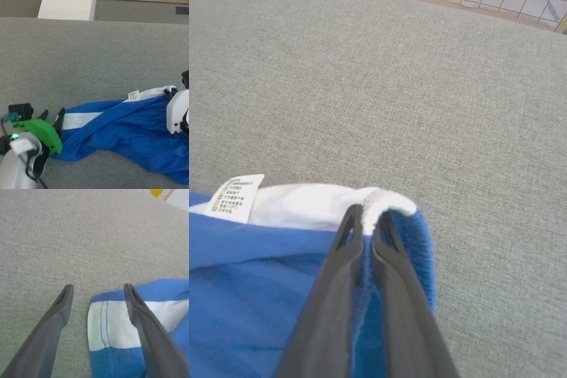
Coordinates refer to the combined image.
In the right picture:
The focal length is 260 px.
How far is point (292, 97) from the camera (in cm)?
19.6
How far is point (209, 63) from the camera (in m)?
0.216
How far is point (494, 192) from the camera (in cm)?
16.0
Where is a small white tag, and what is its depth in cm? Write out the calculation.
Pixel: (235, 198)
Opposite edges: (224, 219), (240, 175)
Span in pixels = √((240 - 224)² + (219 - 175)²) = 47 px
Real span ≈ 2.5 cm
Distance = focal length × real span / span in pixels = 260 × 2.5 / 47 = 13.8 cm
